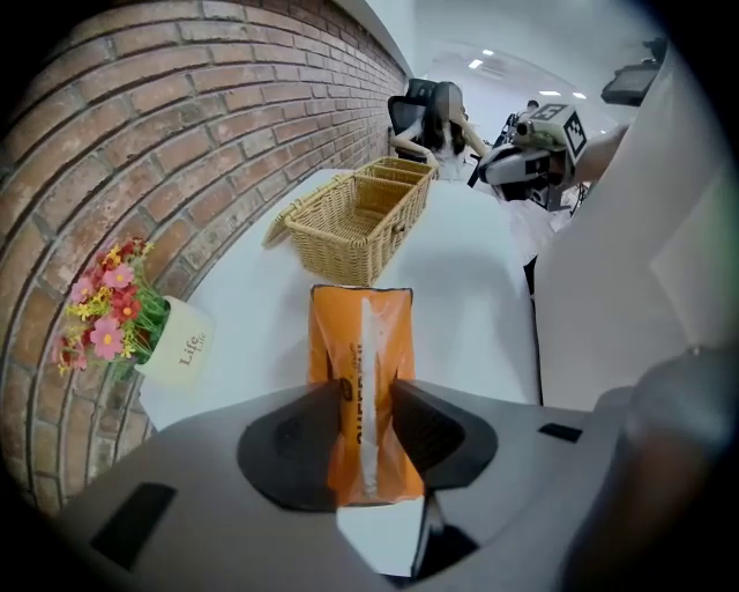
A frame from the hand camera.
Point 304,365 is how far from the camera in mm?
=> Around 194 mm.
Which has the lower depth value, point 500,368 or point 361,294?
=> Point 361,294.
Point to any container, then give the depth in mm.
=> 353,226, 325 mm
